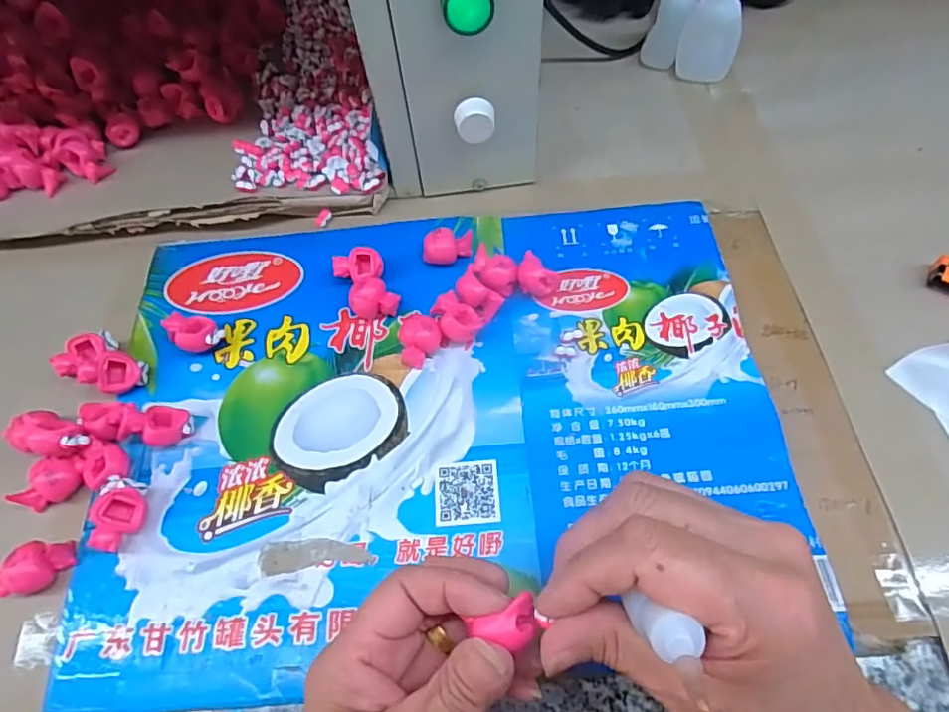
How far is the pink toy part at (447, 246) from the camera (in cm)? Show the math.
Edges: (422, 246), (471, 246)
Real size ≈ 3.3 cm
Size in the image = 471 - 422 = 49 px
Focal length ≈ 570 px
Distance = focal length × real size / size in the image = 570 × 3.3 / 49 = 38.4 cm
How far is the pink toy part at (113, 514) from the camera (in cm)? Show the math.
Edges: (117, 486), (117, 552)
Real size ≈ 3.5 cm
Size in the image = 552 - 486 = 66 px
Distance = focal length × real size / size in the image = 570 × 3.5 / 66 = 30.2 cm
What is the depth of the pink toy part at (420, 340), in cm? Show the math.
Edges: (417, 313), (417, 368)
Real size ≈ 3.5 cm
Size in the image = 368 - 313 = 55 px
Distance = focal length × real size / size in the image = 570 × 3.5 / 55 = 36.3 cm
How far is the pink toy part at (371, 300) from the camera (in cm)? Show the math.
Edges: (348, 298), (400, 298)
Real size ≈ 3.4 cm
Size in the image = 400 - 348 = 52 px
Distance = focal length × real size / size in the image = 570 × 3.4 / 52 = 37.3 cm
